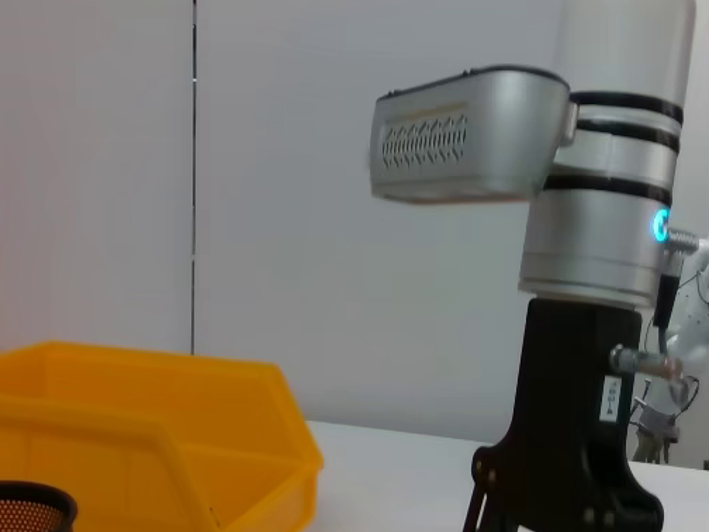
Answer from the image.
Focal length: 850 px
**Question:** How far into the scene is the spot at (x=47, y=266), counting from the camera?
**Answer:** Approx. 0.664 m.

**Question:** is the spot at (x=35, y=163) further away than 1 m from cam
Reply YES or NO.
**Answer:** NO.

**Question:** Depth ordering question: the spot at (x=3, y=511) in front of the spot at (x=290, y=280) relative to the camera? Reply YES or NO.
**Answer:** YES.

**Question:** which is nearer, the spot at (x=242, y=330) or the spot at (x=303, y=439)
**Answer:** The spot at (x=303, y=439).

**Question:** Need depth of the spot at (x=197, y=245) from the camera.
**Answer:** Approx. 0.902 m.

